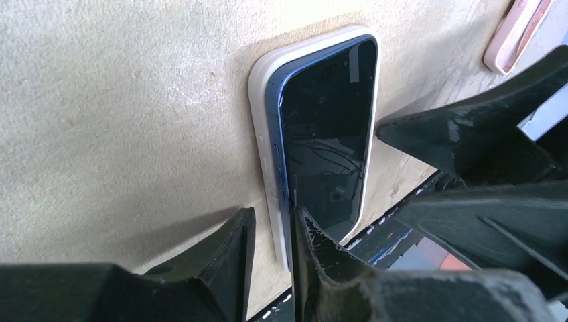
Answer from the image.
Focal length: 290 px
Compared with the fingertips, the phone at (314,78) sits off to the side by 1.9 cm to the right.
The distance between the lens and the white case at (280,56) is 11.6 cm.
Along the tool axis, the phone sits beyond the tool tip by 2.8 cm.
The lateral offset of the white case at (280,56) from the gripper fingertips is 0.5 cm to the right.
